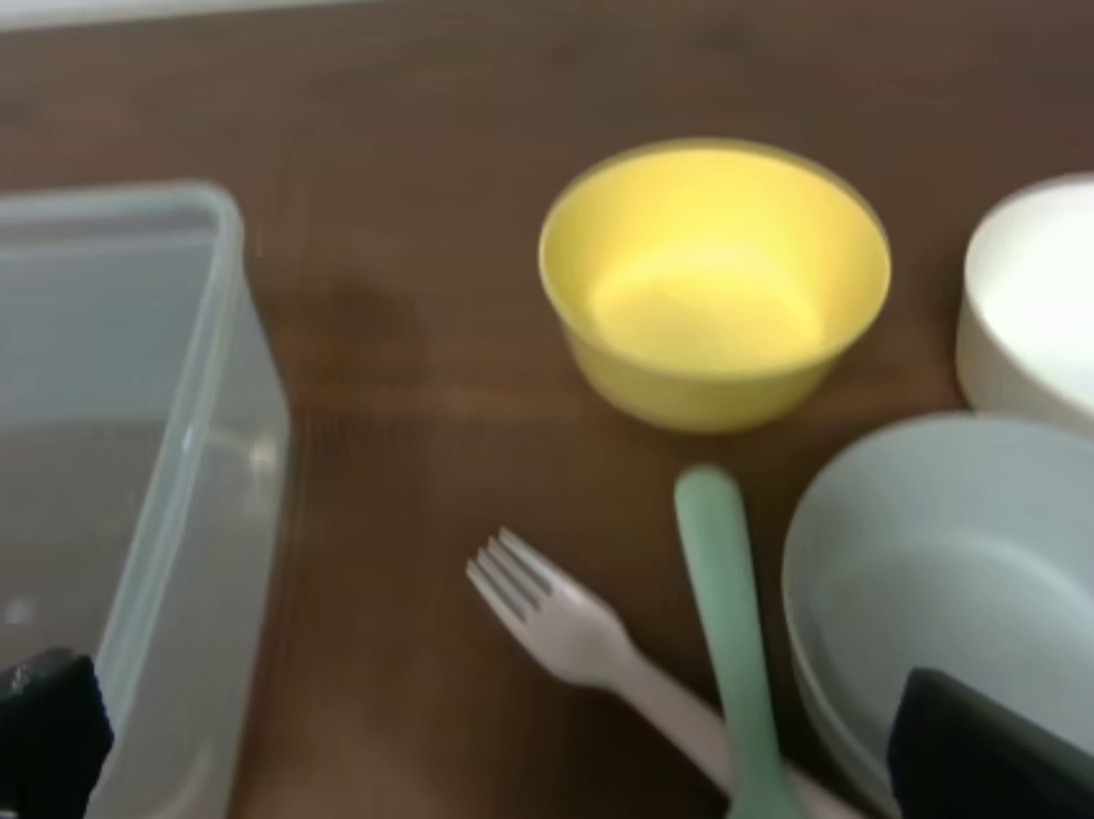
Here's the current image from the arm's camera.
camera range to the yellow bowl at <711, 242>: 34.2cm
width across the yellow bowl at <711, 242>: 11.6cm
